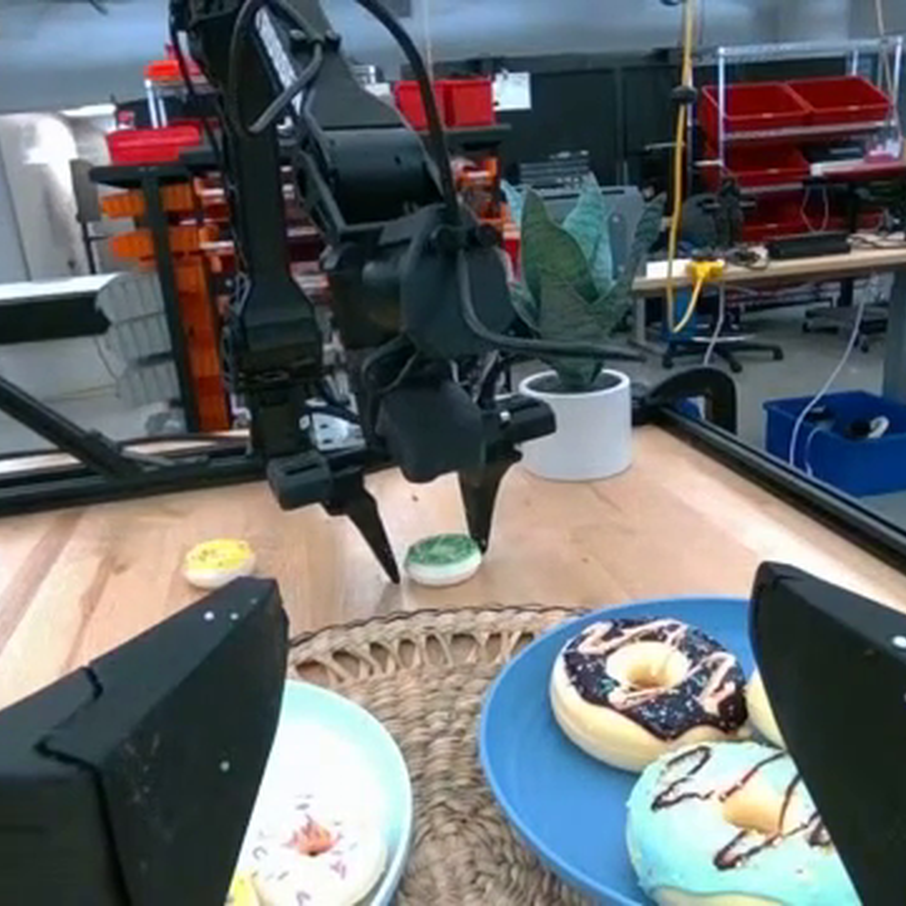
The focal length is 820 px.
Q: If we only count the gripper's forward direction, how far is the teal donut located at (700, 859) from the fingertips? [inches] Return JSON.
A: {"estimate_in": 3.6}
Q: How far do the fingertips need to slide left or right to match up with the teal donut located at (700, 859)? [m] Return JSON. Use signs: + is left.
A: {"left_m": -0.066}
